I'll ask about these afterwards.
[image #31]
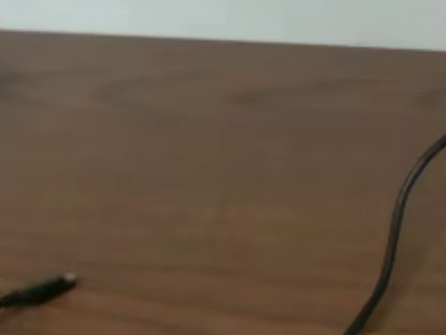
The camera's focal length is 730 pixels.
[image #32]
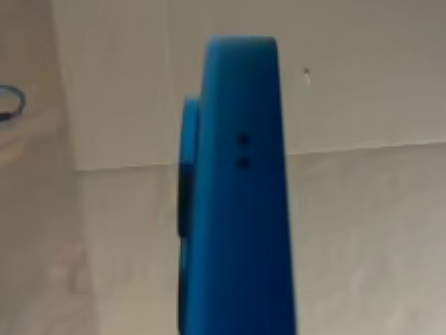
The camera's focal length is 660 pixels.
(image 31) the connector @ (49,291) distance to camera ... 37.8 cm
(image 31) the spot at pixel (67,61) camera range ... 62.4 cm
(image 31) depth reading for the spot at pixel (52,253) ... 40.9 cm
